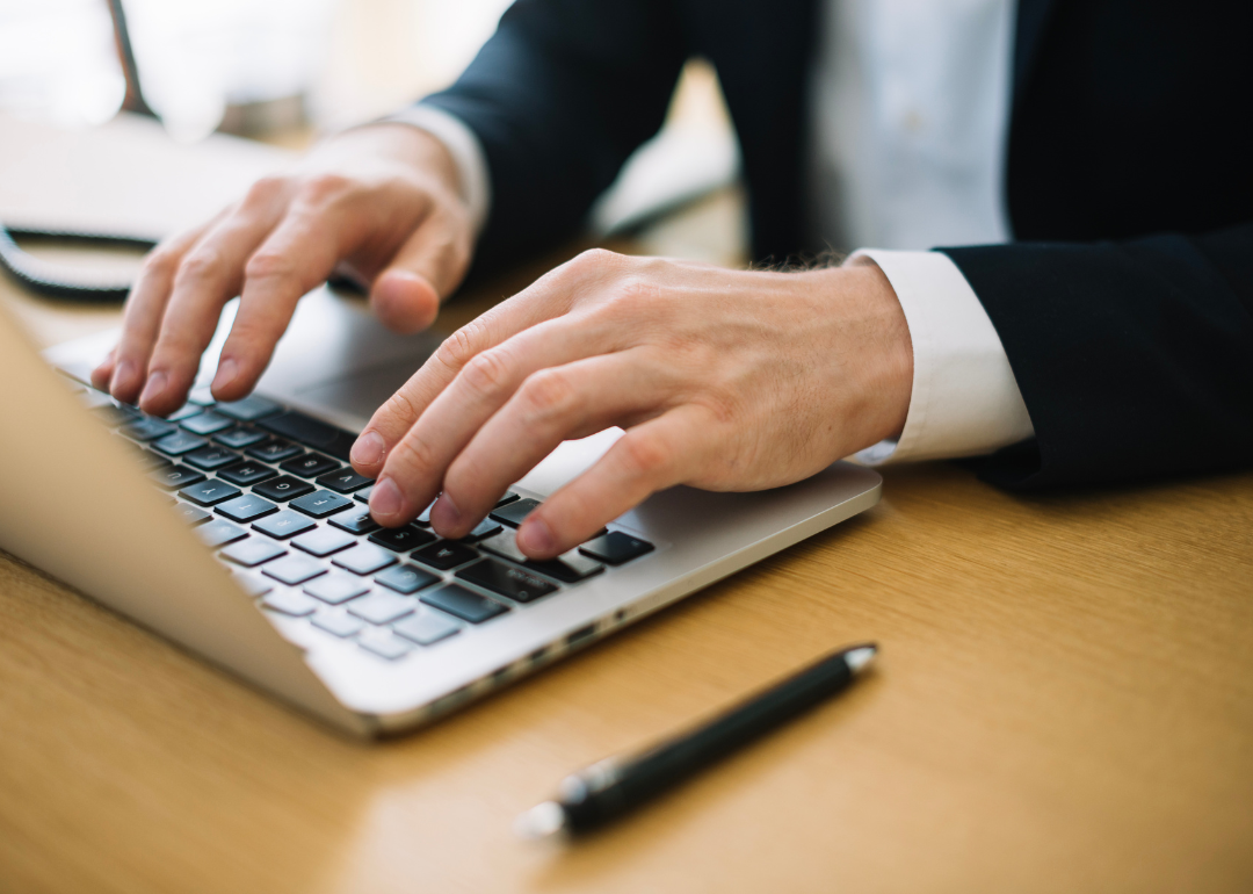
Taking depth into account, the laptop keyboard seen at [330, 530] and the black pen seen at [687, 751] are 16.1 centimetres apart.
For the laptop keyboard seen at [330, 530] versus the black pen seen at [687, 751], the deeper object is the laptop keyboard.
From where the picture was taken, the spot at [866, 337] is about 48.7 centimetres away.
The camera's distance to the spot at [1030, 344] comes out to 48.9 centimetres.
The spot at [866, 337] and the spot at [1171, 509] are 13.4 centimetres apart.
